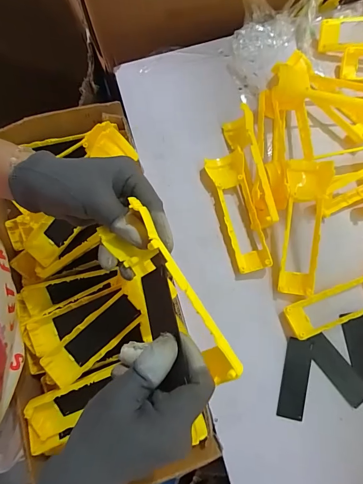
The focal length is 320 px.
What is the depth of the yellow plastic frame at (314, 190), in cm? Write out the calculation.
Edge pixels: (309, 160), (300, 296)
True span ≈ 16.7 cm
Apparent span = √((309 − 300)² + (296 − 160)²) = 136 px
Distance from the camera = focal length × true span / apparent span = 320 × 16.7 / 136 = 39.3 cm
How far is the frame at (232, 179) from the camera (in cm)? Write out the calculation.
Edge pixels: (222, 157), (259, 271)
True span ≈ 15.7 cm
Apparent span = √((259 − 222)² + (271 − 157)²) = 120 px
Distance from the camera = focal length × true span / apparent span = 320 × 15.7 / 120 = 41.9 cm
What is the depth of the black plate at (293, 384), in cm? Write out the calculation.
Edge pixels: (301, 340), (289, 419)
True span ≈ 9.6 cm
Apparent span = √((301 − 289)² + (419 − 340)²) = 80 px
Distance from the camera = focal length × true span / apparent span = 320 × 9.6 / 80 = 38.4 cm
